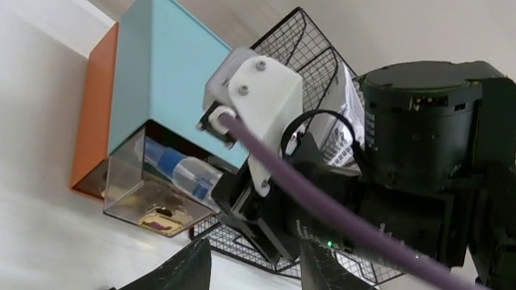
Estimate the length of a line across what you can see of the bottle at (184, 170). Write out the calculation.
Physical size ≈ 3.0 cm
Edge pixels: (175, 186), (193, 158)
Size in pixels = √((193 − 175)² + (186 − 158)²) = 33 px
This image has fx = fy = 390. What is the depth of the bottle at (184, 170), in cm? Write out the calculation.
Distance = focal length × physical size / size in pixels = 390 × 3.0 / 33 = 35.5 cm
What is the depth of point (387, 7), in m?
0.69
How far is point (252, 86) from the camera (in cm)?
21.5
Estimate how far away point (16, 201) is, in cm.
36.8
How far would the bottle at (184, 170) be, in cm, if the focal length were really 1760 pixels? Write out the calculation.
Distance = focal length × physical size / size in pixels = 1760 × 3.0 / 33 = 160.0 cm
